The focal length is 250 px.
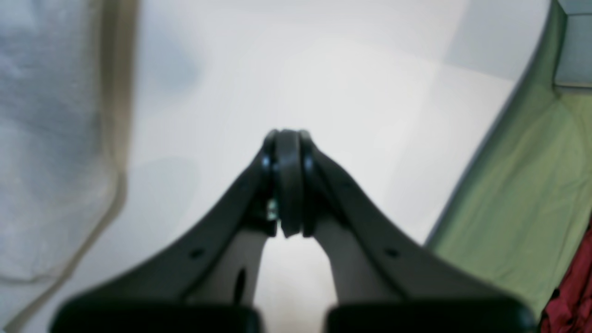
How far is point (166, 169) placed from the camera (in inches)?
6.59

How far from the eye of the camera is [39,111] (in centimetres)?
13.8

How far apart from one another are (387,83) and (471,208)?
0.178 metres

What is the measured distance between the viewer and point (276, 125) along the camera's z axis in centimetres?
18.9

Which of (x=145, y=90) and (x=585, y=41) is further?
(x=585, y=41)

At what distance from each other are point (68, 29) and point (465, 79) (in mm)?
315

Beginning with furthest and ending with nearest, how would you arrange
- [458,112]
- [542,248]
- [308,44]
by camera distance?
[542,248], [458,112], [308,44]

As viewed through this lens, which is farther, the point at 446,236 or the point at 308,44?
the point at 446,236

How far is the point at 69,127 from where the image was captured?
144 millimetres

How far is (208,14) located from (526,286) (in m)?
0.523

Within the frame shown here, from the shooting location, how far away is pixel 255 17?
17.0 centimetres

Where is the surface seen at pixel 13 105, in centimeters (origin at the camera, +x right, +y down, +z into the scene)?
(-15.2, -3.3, 13.3)

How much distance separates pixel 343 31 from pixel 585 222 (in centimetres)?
51.9

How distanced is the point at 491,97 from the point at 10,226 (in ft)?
1.342

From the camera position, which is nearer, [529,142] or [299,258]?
[299,258]

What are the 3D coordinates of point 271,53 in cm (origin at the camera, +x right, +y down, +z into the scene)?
(-1.8, -8.0, 17.8)

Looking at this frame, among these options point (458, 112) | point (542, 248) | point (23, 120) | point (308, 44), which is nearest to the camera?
point (23, 120)

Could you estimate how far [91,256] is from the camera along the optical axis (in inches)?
6.34

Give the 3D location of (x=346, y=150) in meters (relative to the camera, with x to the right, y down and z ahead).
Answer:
(0.042, -0.014, 0.216)

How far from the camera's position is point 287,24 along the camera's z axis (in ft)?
0.587

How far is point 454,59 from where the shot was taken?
0.242 metres

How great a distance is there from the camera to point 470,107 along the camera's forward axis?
261mm

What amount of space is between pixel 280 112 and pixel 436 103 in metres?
0.158
